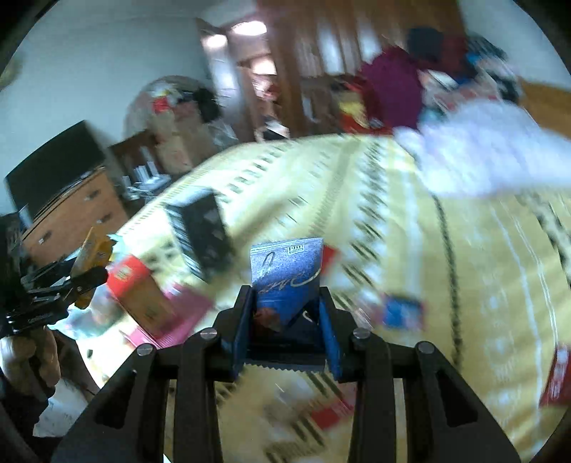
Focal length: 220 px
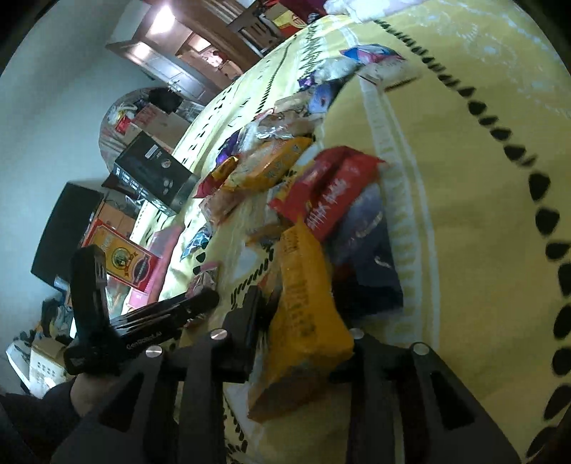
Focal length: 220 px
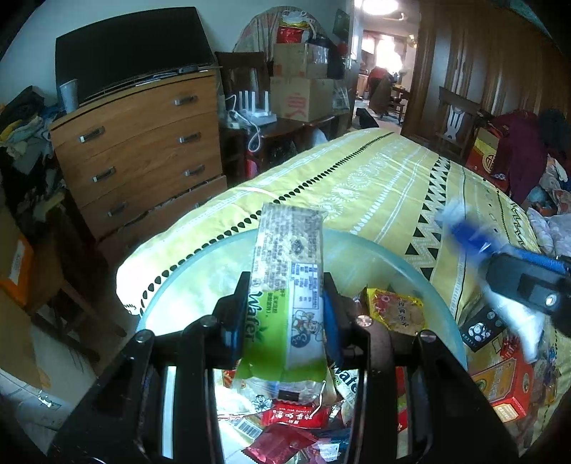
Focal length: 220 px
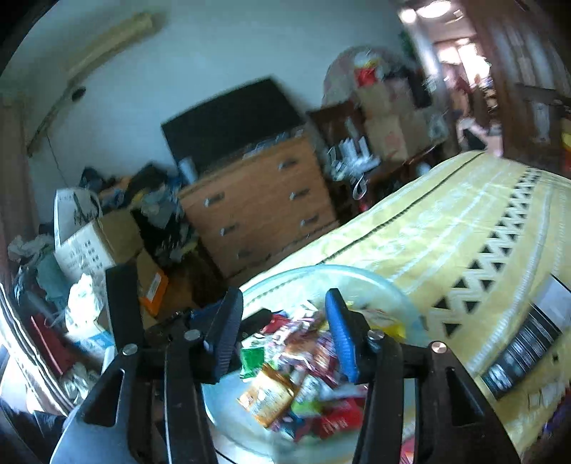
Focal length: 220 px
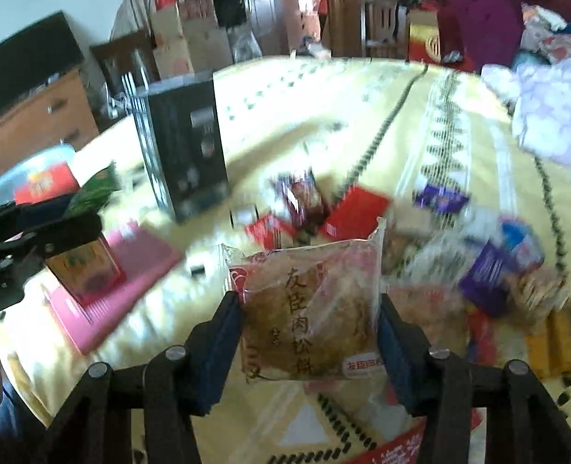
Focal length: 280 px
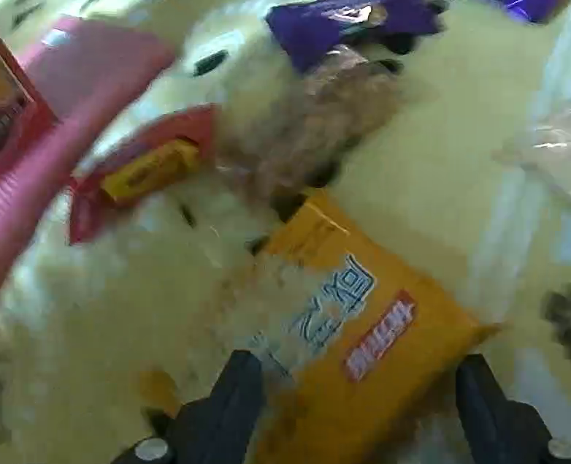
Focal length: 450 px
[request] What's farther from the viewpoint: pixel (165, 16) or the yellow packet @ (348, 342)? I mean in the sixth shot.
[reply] pixel (165, 16)
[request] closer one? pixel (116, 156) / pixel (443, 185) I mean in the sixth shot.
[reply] pixel (443, 185)
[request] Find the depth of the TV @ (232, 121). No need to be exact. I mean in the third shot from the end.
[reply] 1148 mm
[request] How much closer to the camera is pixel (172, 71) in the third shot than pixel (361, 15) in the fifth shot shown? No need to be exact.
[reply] 720 mm
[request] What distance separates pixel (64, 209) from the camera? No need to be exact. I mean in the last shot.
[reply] 185 mm
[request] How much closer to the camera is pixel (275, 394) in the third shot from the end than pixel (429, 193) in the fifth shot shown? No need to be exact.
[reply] 95 mm
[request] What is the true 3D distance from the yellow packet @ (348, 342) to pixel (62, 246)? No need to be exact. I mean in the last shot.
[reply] 135 mm
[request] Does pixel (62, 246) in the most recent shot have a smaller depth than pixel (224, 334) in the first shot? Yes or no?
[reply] no
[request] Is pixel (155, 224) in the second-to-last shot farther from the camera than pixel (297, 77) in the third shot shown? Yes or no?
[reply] no
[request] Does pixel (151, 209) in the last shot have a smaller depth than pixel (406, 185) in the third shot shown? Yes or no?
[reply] yes
